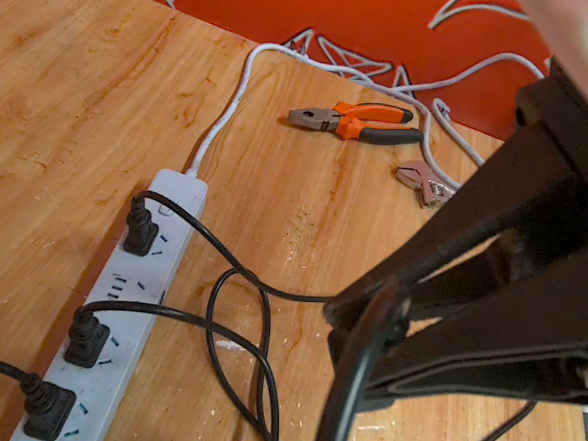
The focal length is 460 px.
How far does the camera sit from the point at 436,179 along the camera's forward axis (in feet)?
1.648

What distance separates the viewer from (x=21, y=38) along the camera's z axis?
50.7cm

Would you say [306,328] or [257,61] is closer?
[306,328]

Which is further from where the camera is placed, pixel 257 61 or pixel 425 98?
pixel 425 98

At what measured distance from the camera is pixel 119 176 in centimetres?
42.5

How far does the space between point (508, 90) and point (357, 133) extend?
256mm

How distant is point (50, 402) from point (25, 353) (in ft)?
0.267

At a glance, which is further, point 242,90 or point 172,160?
point 242,90

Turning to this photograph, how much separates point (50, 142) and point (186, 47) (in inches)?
8.07

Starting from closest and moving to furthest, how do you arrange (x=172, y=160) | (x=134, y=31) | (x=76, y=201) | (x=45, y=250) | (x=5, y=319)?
(x=5, y=319), (x=45, y=250), (x=76, y=201), (x=172, y=160), (x=134, y=31)

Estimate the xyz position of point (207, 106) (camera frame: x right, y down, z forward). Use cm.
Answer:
(-9.2, -11.4, 50.7)

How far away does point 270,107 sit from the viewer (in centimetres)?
53.0

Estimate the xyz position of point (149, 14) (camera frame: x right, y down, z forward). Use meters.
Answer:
(-0.177, -0.237, 0.587)

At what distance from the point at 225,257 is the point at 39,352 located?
14.6 centimetres

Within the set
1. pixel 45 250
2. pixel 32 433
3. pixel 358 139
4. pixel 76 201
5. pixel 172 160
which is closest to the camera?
pixel 32 433

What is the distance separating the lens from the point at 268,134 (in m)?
0.502

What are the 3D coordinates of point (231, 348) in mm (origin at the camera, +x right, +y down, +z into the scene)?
(-46, 91, 350)

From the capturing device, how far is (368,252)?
1.421 ft

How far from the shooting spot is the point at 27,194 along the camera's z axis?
39.3 cm

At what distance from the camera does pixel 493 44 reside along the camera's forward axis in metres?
0.594

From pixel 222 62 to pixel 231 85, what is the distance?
0.132 feet

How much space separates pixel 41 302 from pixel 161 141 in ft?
0.606

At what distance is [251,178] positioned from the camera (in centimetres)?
45.8
